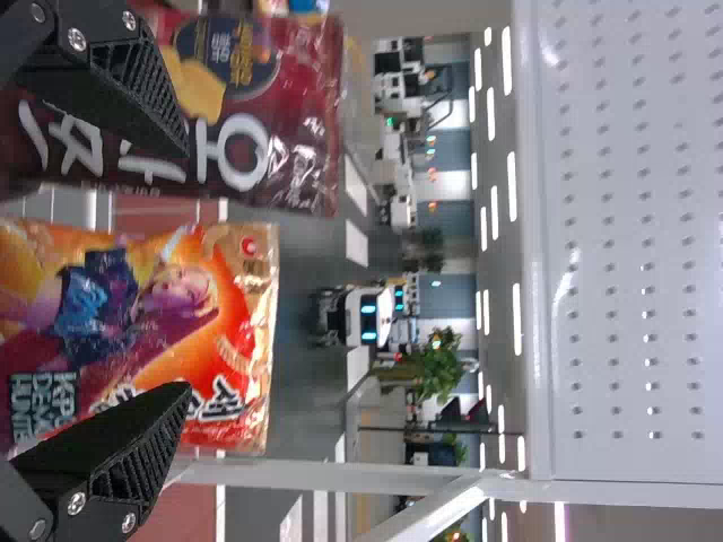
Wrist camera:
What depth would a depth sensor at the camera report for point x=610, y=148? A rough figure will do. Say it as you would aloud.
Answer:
Three hundred two millimetres.
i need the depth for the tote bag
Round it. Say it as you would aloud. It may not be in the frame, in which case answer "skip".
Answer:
skip
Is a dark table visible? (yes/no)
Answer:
No.
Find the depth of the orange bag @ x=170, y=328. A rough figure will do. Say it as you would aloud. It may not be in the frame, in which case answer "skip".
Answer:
Two hundred sixty-seven millimetres.
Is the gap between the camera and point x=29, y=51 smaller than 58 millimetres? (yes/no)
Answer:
No.
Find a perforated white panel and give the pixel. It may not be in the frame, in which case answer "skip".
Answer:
x=634, y=226
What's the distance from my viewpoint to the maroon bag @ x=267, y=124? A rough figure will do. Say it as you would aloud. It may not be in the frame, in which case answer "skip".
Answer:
Three hundred six millimetres.
